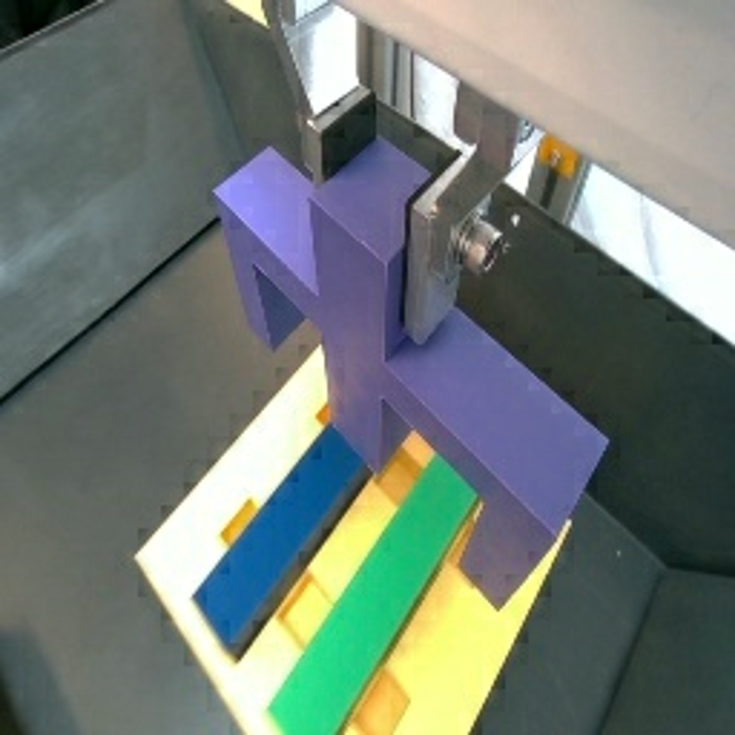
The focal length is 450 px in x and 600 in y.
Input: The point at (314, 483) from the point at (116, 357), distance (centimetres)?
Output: 27.5
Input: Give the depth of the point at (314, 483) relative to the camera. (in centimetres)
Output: 32.0
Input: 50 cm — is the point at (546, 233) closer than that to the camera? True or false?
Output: true
